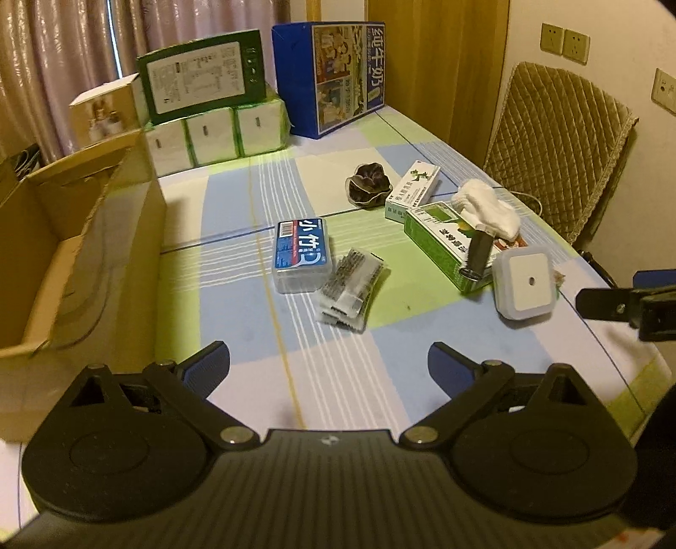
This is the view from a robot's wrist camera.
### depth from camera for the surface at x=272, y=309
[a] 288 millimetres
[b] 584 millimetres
a

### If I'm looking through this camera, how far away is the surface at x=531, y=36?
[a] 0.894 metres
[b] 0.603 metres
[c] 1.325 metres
b

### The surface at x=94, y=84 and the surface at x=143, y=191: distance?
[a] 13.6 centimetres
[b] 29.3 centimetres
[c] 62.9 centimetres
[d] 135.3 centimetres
d

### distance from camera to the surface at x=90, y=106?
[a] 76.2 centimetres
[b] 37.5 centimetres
b

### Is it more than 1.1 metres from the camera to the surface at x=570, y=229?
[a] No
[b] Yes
a

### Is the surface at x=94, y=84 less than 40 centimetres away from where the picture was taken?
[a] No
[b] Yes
a

